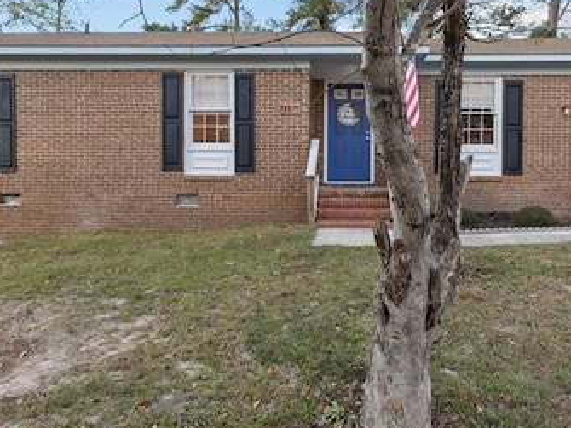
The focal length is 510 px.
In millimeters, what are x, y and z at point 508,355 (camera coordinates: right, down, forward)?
(1561, 978, 3537)

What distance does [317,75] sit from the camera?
33.7 feet

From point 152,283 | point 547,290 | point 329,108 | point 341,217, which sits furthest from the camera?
point 329,108

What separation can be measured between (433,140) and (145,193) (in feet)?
17.8

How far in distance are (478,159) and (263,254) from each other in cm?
520

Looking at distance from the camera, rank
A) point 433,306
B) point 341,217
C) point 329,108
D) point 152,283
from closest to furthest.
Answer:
point 433,306, point 152,283, point 341,217, point 329,108

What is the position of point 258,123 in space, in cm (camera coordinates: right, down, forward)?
(-47, -164, 916)

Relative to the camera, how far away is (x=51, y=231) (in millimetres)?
9570

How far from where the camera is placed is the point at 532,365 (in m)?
3.39

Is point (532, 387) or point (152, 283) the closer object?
point (532, 387)

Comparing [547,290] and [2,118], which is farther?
[2,118]

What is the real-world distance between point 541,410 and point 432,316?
0.91m

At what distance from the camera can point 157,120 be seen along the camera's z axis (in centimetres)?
929

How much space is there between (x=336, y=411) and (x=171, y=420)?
92 centimetres

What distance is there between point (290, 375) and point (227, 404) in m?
0.46

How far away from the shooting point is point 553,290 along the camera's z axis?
4838 mm

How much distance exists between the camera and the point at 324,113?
34.8 feet

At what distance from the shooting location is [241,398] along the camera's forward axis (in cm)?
317

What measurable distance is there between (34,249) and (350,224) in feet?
16.2

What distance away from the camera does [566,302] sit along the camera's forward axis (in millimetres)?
4524

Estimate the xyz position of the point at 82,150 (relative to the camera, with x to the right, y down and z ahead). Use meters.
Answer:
(-3.61, -1.16, 9.39)

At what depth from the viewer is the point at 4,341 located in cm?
459

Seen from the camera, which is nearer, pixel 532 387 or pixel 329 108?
pixel 532 387
